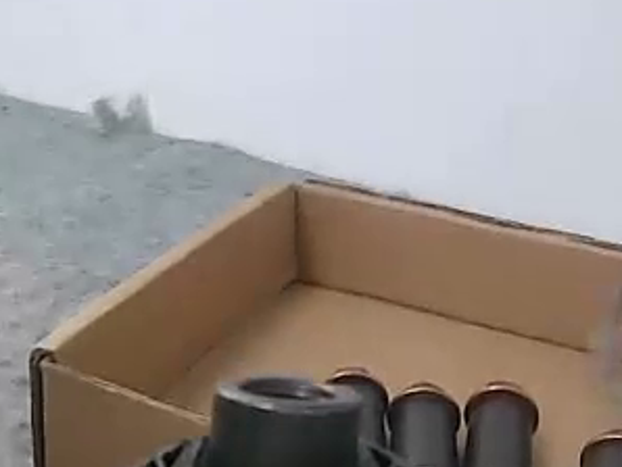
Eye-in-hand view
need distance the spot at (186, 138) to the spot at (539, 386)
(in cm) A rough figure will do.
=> Close to 29 cm.
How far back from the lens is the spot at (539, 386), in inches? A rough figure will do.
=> Maybe 12 in.
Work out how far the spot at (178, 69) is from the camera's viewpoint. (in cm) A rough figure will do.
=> 53 cm from the camera.
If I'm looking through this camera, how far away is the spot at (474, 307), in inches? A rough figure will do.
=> Roughly 14 in.
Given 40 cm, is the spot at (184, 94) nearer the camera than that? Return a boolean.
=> False
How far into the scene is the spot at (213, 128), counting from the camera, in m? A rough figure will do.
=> 0.53 m, roughly.
